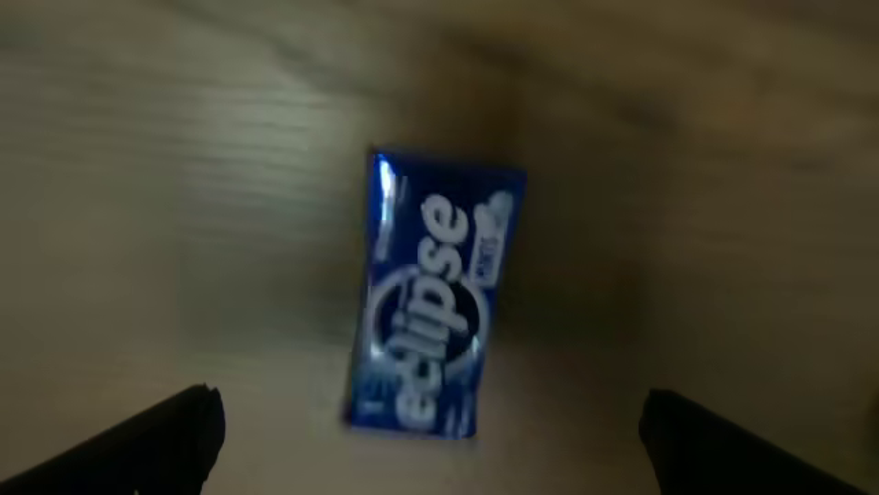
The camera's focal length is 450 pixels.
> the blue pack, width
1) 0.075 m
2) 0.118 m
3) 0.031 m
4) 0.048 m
3) 0.031 m
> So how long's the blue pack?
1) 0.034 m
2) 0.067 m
2) 0.067 m
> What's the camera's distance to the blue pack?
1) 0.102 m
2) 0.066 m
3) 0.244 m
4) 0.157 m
1) 0.102 m
